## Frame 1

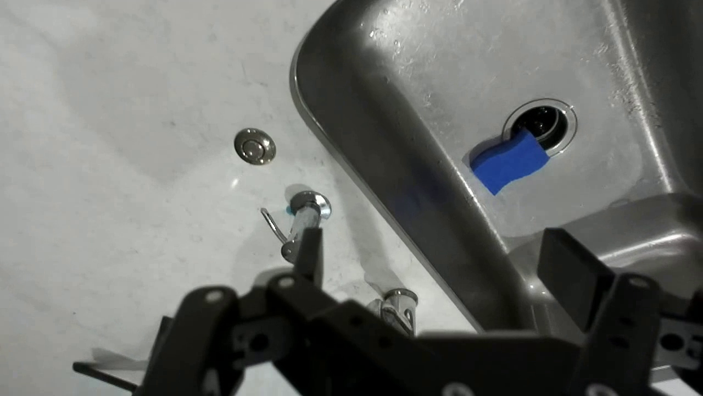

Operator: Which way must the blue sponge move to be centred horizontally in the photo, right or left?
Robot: Left
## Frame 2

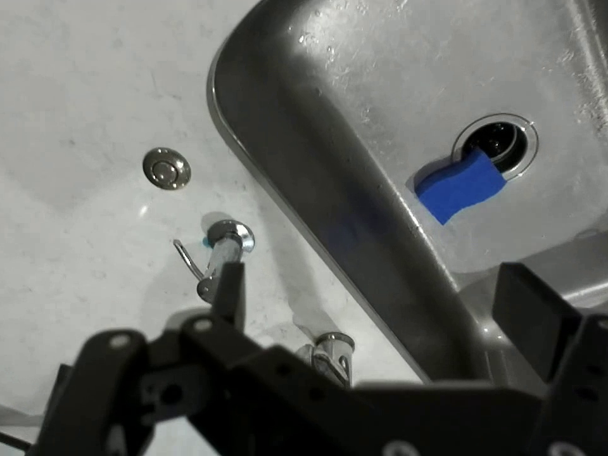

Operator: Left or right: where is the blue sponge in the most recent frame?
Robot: Right
